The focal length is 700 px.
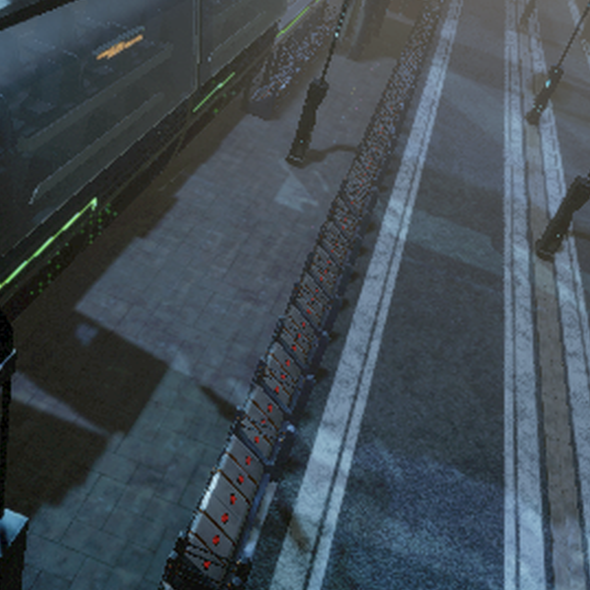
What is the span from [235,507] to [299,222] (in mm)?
8896

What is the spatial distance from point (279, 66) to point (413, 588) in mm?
19820

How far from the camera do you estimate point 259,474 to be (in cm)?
1121

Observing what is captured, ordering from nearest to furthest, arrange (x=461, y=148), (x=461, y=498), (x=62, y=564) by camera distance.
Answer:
(x=62, y=564), (x=461, y=498), (x=461, y=148)

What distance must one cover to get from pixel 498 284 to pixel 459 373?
164 inches

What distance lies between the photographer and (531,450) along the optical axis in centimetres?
1376

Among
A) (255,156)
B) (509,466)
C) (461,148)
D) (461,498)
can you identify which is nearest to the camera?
(461,498)

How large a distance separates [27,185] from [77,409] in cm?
420

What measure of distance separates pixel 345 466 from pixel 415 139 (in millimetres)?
14783

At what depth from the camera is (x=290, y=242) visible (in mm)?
17018

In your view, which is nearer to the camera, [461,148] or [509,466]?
[509,466]

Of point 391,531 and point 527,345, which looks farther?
point 527,345

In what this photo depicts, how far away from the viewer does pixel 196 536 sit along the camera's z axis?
968 cm

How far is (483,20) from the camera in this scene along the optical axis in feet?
132

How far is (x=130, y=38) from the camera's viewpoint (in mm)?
12610

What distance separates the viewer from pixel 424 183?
21.5 metres

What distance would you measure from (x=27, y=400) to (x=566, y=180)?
66.2 feet

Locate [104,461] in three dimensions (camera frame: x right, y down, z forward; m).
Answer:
(-2.93, 2.53, 11.02)

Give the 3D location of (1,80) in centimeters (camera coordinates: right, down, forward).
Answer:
(-525, -388, 1244)

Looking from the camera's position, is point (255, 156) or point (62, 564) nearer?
point (62, 564)

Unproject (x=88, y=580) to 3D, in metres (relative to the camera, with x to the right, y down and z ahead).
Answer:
(-2.73, 3.76, 9.60)

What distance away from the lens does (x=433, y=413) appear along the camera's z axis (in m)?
13.8

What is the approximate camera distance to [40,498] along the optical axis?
10284mm
